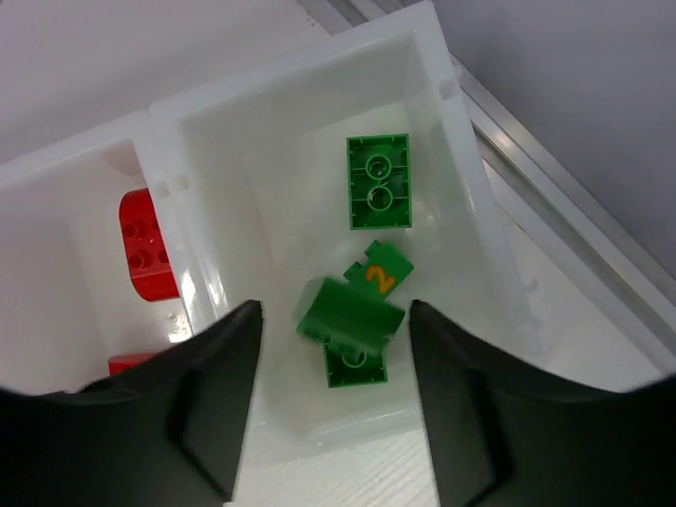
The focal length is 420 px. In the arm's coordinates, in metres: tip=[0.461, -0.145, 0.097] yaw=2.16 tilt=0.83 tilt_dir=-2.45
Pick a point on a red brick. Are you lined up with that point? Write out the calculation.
Red brick: pixel (146, 246)
Spot straight below the gripper: (350, 289)
Error right in the picture ≈ -0.103 m
Error up in the picture ≈ 0.022 m
Picture right, in the arm's axes = (cos(yaw), sin(yaw)) = (cos(2.16), sin(2.16)) = (-0.556, 0.831)
Picture up, in the arm's axes = (-sin(yaw), cos(yaw)) = (-0.831, -0.556)
Move = error right · picture right + error up · picture up = -0.103 · (-0.556, 0.831) + 0.022 · (-0.831, -0.556) = (0.039, -0.098) m
Goal = tip + move = (0.461, -0.145) + (0.039, -0.098) = (0.500, -0.243) m
Length of the move = √(0.039² + (-0.098)²) = 0.105 m
Lined up (within 0.02 m)? 0.105 ≥ 0.02, so no
